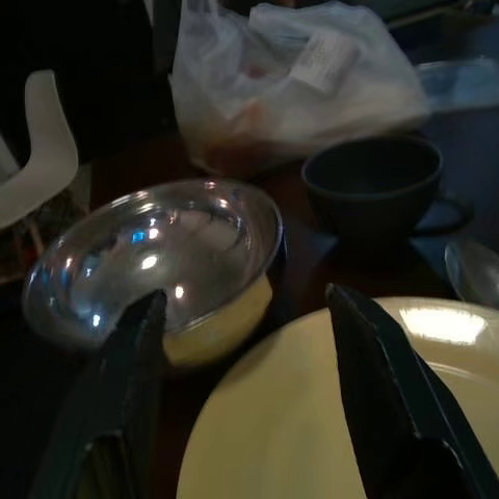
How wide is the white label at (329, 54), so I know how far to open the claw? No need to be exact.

5 cm

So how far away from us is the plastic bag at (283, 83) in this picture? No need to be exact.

44 cm

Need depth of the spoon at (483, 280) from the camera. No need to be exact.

25 cm

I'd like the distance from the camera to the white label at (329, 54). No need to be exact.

42 cm

